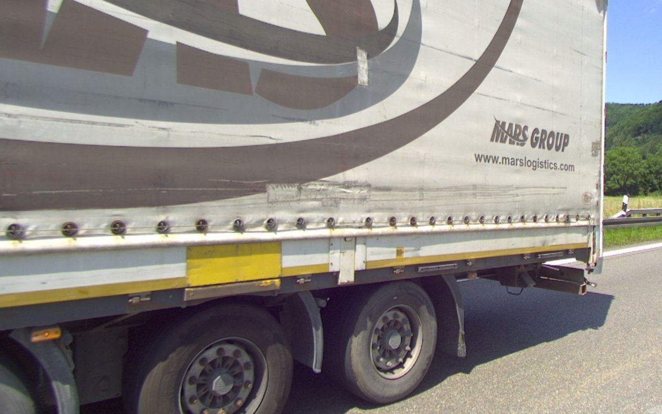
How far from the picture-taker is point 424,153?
3.70m

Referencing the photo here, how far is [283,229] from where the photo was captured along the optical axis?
10.0 feet

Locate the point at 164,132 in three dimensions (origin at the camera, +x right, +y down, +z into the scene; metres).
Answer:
(-0.81, -0.35, 2.64)

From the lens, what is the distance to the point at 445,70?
12.5ft

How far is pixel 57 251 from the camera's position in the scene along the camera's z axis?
7.86 feet

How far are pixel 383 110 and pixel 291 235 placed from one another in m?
1.04

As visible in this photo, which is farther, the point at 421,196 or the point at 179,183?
the point at 421,196

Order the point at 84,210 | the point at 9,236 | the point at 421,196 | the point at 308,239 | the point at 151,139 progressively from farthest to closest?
1. the point at 421,196
2. the point at 308,239
3. the point at 151,139
4. the point at 84,210
5. the point at 9,236

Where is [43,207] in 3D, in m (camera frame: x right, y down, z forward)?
(-1.21, 0.00, 2.33)

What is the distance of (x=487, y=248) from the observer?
13.8 feet

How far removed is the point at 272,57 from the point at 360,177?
0.92m

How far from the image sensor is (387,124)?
11.5ft

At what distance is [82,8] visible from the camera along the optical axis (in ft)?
7.92

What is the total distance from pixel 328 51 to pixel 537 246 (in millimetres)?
2740

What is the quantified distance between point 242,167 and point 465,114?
1.93 meters

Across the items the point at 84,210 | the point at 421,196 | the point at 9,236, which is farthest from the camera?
the point at 421,196

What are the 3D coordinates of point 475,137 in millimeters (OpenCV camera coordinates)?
(1168, -540, 4043)

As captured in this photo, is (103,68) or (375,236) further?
(375,236)

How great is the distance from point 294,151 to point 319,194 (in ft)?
0.99

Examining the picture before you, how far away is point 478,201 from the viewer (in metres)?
4.05

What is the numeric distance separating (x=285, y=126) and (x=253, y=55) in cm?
42

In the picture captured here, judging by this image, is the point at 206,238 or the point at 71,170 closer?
the point at 71,170

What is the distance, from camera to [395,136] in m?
3.52
